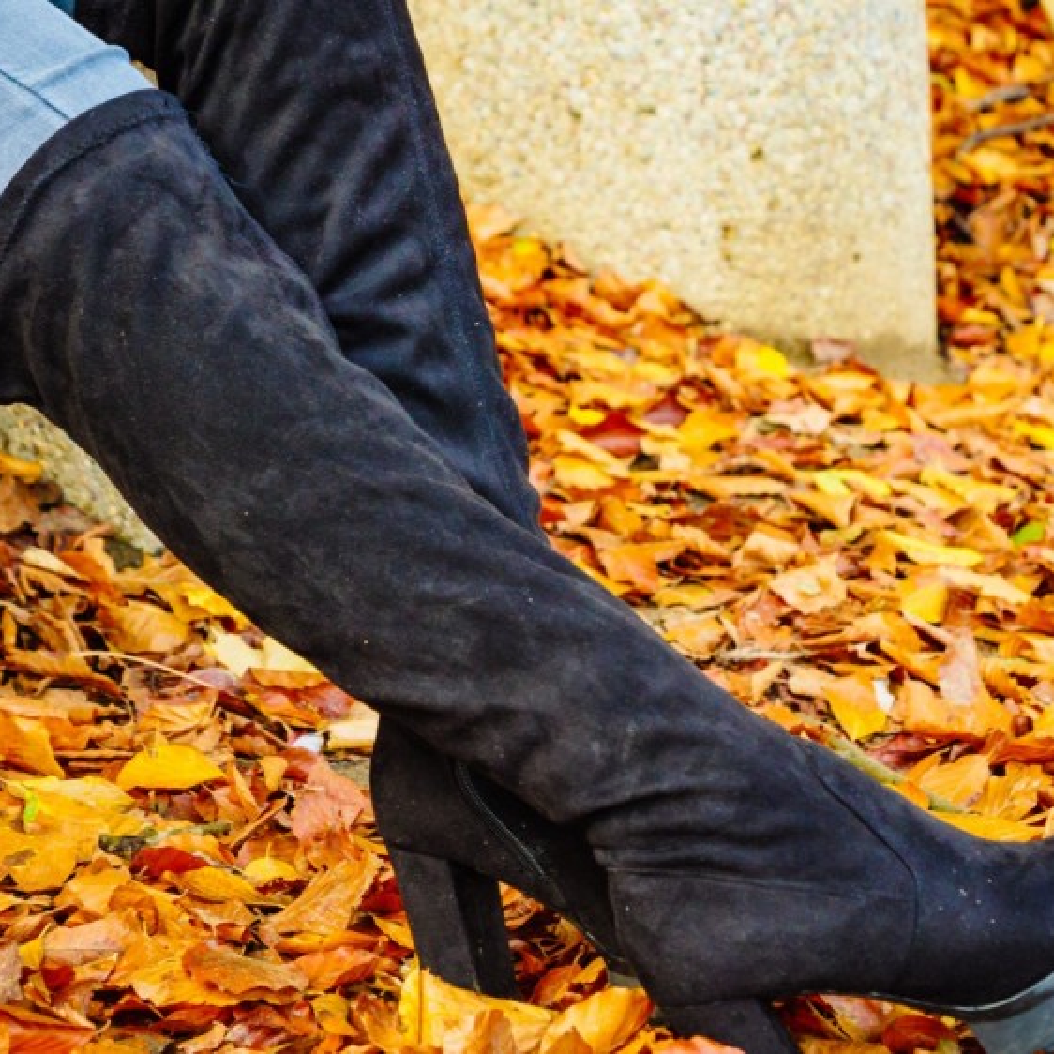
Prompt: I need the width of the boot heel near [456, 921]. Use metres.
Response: about 0.042 metres

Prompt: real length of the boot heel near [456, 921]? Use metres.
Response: about 0.082 metres

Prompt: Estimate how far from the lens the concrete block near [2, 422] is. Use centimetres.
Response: about 144.5 centimetres

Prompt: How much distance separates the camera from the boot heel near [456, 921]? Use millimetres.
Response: about 1037 millimetres

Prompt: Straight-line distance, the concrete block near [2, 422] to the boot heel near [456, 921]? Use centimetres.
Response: about 54.5 centimetres

